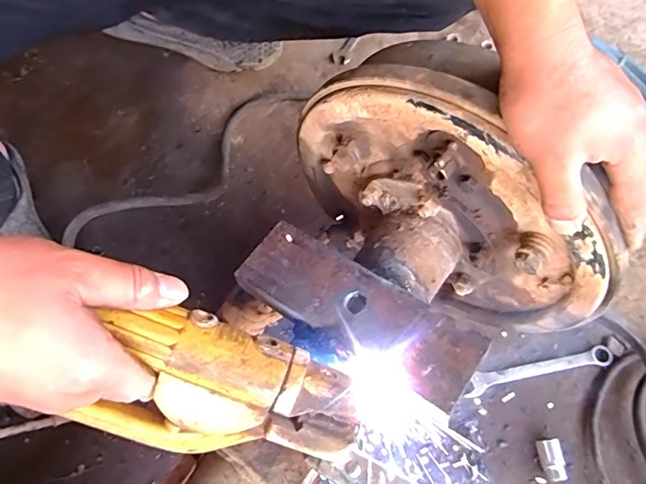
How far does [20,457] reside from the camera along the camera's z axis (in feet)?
1.630

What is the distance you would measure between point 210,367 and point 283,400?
0.045 meters

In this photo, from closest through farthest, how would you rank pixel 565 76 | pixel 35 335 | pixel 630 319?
pixel 35 335, pixel 565 76, pixel 630 319

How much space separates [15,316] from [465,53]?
0.323 metres

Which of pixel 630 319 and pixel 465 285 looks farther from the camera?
pixel 630 319

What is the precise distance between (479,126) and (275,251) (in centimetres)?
19.0

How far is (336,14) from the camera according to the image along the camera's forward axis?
48.9 centimetres

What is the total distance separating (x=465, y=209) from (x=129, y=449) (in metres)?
0.417

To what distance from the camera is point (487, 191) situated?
1.194ft

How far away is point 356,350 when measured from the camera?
1.158 ft

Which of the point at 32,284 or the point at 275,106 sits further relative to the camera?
the point at 275,106

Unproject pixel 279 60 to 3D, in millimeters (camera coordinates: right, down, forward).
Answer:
(-65, -272, 716)

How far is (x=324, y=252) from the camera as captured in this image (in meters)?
0.396

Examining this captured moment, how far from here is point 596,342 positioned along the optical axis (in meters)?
0.564

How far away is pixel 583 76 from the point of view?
262 millimetres

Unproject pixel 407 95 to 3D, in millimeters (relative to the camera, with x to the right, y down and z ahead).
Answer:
(59, -102, 330)

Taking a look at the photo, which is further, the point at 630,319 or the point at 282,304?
the point at 630,319

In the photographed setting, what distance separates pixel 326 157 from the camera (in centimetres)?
47.2

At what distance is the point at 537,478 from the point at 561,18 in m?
0.454

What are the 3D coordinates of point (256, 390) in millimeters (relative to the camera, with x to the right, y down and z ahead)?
(-38, 84, 272)

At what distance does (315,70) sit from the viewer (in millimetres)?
721

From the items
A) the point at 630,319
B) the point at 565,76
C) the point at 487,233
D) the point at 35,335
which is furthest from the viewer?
the point at 630,319
